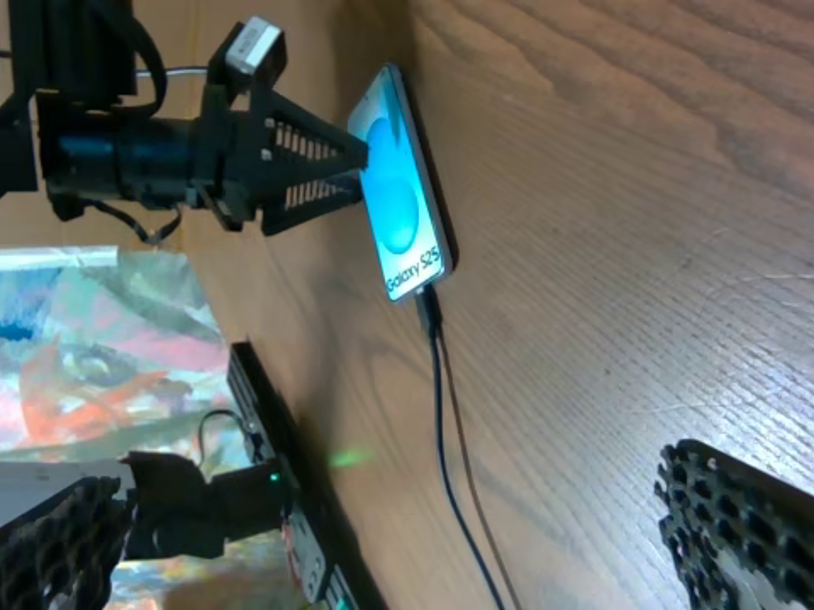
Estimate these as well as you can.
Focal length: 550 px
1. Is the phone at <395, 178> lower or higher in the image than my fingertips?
Higher
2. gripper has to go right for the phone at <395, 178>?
Yes
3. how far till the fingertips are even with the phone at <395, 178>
27.7 cm
